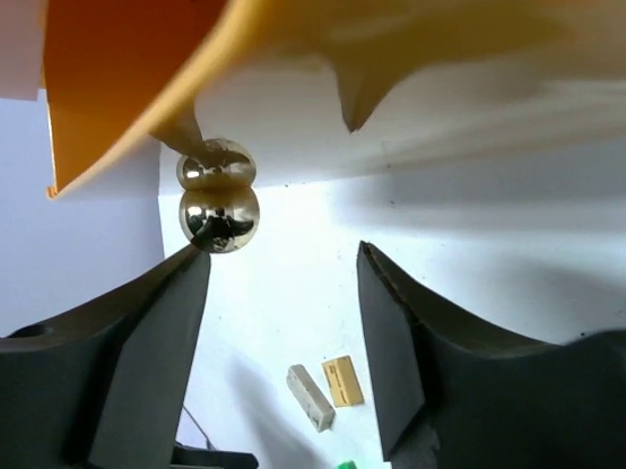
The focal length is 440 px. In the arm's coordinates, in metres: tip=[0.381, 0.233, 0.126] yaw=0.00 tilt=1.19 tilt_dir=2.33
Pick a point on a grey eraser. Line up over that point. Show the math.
Grey eraser: pixel (318, 409)
Where the gripper would land: (496, 223)
Error right in the picture ≈ -0.138 m
Error up in the picture ≈ -0.171 m
Picture right, in the arm's axes = (cos(yaw), sin(yaw)) = (cos(0.00), sin(0.00)) = (1.000, 0.000)
Picture up, in the arm's axes = (-sin(yaw), cos(yaw)) = (0.000, 1.000)
Move = error right · picture right + error up · picture up = -0.138 · (1.000, 0.000) + (-0.171) · (0.000, 1.000) = (-0.138, -0.171) m
Goal = tip + move = (0.381, 0.233) + (-0.138, -0.171) = (0.243, 0.062) m
Distance to move = √((-0.138)² + (-0.171)²) = 0.220 m
Lined up to begin with (within 0.02 m)? 0.220 ≥ 0.02, so no
